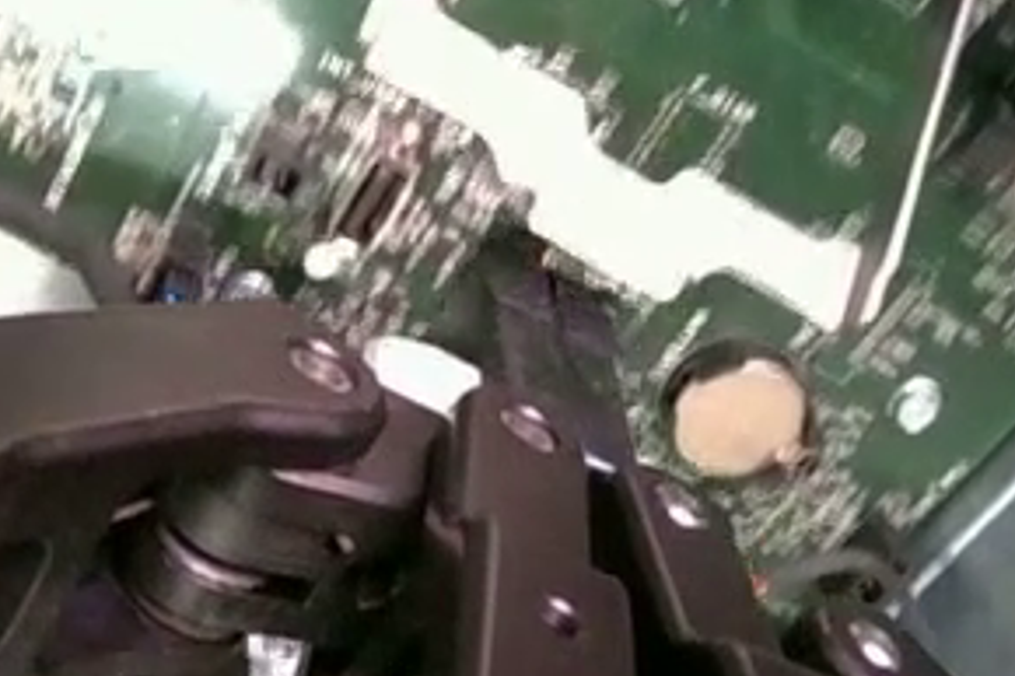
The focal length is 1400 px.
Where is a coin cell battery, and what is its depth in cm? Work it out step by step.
Location: (733, 422)
Edges: (666, 413), (806, 413)
Size in the image = 806 − 666 = 140 px
Physical size ≈ 2.1 cm
Distance from the camera = focal length × physical size ÷ size in the image = 1400 × 2.1 ÷ 140 = 21.0 cm
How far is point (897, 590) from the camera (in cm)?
21.5
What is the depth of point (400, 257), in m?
0.198
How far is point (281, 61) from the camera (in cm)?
18.3
